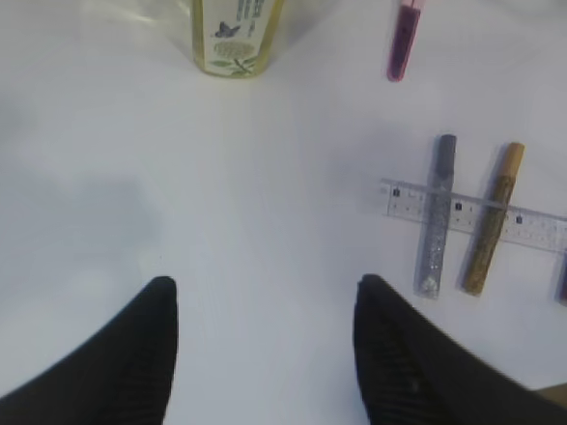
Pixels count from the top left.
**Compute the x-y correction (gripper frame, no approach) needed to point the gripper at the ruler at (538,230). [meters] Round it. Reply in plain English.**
The in-plane displacement from the gripper axis to the ruler at (538,230) amounts to 0.22 meters to the right and 0.10 meters down.

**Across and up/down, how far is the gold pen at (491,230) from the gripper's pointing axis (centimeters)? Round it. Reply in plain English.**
The in-plane displacement from the gripper axis to the gold pen at (491,230) amounts to 18 centimeters to the right and 9 centimeters down.

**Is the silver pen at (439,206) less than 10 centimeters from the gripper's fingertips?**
No

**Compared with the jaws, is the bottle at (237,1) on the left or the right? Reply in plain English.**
The lateral correction needed for the bottle at (237,1) is to the left.

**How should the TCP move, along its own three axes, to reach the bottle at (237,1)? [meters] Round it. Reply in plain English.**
The TCP reaches the bottle at (237,1) after a tool-frame translation of 0.02 meters to the left, 0.07 meters up and 0.20 meters forward.

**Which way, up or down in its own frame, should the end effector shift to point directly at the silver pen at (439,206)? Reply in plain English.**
In the tool frame, the vertical direction toward the silver pen at (439,206) is down.

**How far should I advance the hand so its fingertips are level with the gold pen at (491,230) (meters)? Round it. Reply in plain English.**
The forward distance from the fingertips along the approach axis to the gold pen at (491,230) is 0.23 meters.

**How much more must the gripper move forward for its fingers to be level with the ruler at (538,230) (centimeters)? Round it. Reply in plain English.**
The ruler at (538,230) lies ahead of the gripper tips, along the gripper axis, by 25 centimeters.

